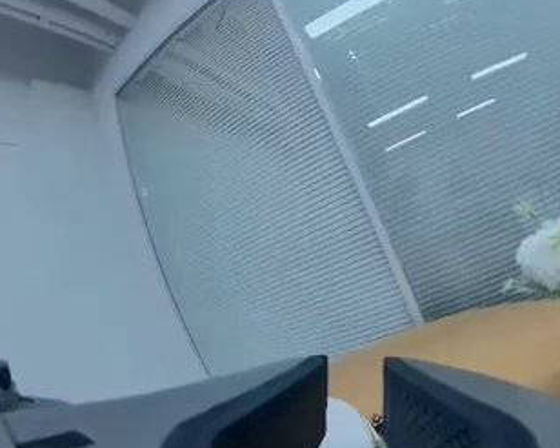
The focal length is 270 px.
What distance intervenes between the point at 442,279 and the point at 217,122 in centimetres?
99.1

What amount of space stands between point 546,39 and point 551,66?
97 mm

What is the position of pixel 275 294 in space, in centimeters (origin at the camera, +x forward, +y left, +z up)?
(101.6, 2.2, -25.7)

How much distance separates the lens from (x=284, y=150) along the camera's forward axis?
36.86 inches

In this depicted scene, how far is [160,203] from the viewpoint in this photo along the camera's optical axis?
49.54 inches

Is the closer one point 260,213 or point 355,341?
point 355,341

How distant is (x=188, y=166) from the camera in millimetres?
1155

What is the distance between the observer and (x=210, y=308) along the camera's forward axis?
3.900 feet

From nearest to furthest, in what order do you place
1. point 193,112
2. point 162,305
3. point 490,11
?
1. point 490,11
2. point 193,112
3. point 162,305

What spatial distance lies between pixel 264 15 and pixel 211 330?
1.301 m

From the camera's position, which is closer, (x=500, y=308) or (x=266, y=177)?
(x=500, y=308)

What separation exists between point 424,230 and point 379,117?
38.1 cm

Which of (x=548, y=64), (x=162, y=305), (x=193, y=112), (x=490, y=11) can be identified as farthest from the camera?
(x=162, y=305)

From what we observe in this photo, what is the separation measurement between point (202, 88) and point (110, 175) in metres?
0.636

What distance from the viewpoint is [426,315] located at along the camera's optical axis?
76.5 cm

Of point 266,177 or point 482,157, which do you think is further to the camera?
point 266,177

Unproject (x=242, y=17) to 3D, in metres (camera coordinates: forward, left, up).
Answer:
(0.972, 0.193, 0.816)

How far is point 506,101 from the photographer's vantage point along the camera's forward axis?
572mm

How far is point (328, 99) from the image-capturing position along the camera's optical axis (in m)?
0.844

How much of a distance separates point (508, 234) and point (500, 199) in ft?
0.354

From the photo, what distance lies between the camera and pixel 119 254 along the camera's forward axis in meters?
1.242

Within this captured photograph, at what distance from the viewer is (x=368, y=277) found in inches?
33.23

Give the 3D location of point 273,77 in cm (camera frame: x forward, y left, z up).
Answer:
(92.9, 4.3, 52.1)
